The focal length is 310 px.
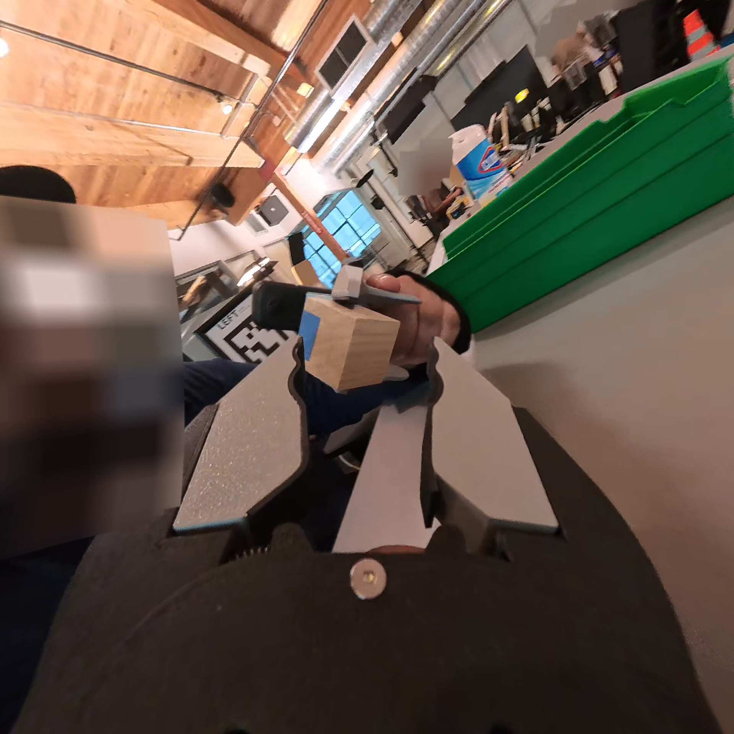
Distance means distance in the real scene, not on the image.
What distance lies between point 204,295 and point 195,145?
1900 mm

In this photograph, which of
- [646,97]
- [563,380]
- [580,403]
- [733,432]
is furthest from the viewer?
[646,97]

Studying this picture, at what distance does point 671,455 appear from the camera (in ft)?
0.496

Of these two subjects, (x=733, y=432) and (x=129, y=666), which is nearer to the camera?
(x=129, y=666)

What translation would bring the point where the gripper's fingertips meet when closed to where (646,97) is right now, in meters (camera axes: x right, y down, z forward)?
(0.313, -0.287, 0.192)

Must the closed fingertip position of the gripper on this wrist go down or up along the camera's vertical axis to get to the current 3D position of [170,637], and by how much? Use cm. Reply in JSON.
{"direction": "down", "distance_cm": 5.2}

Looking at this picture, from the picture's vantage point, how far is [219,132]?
13.673ft

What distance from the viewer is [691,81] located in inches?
10.63

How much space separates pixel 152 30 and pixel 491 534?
13.683 feet

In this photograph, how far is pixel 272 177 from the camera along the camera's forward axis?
16.192ft

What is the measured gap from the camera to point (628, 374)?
0.203m

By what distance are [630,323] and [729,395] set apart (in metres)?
0.097

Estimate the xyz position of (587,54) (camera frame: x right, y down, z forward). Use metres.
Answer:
(2.502, -3.558, 3.502)

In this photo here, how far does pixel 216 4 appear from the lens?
2763 mm

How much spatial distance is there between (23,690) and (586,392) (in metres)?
0.469

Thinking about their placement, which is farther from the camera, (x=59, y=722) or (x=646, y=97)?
(x=646, y=97)

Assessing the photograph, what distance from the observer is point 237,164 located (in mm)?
4246

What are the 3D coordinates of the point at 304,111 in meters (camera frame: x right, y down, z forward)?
(-0.796, -3.241, 3.900)

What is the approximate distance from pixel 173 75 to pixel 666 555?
4618 mm

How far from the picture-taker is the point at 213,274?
15.831 ft

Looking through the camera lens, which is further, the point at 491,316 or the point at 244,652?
the point at 491,316

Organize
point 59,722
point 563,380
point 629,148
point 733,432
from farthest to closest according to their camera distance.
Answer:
point 629,148 > point 563,380 > point 733,432 > point 59,722

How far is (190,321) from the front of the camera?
4.478 meters

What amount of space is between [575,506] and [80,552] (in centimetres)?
42.4

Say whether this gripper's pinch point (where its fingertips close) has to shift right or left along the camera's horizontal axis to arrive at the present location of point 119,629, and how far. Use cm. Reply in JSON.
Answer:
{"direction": "left", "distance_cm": 3.7}

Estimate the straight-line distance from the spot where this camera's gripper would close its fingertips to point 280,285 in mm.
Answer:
170

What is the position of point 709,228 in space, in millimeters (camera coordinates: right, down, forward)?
(285, -115, 257)
